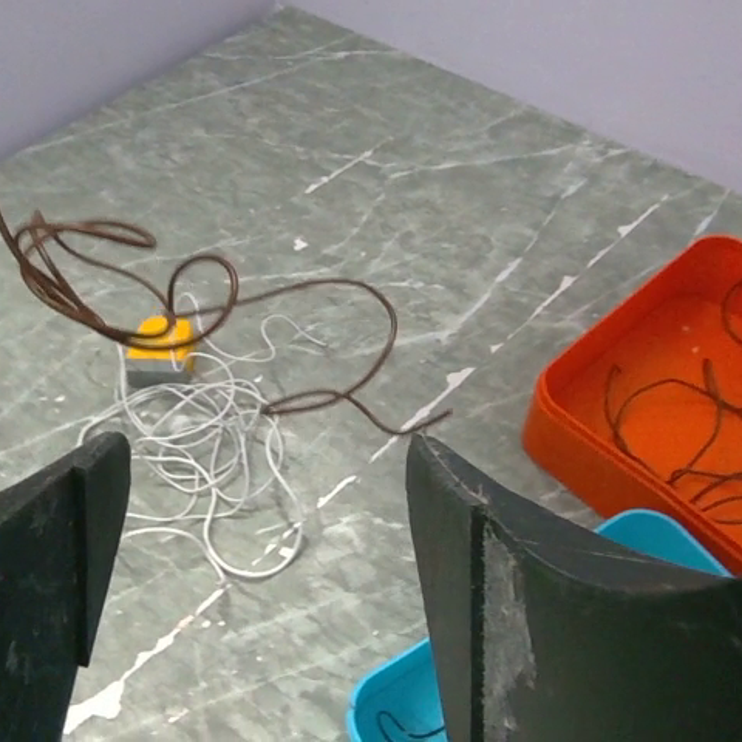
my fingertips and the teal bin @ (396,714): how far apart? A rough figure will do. 24 cm
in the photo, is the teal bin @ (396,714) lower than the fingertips yes
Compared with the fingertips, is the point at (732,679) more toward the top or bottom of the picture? bottom
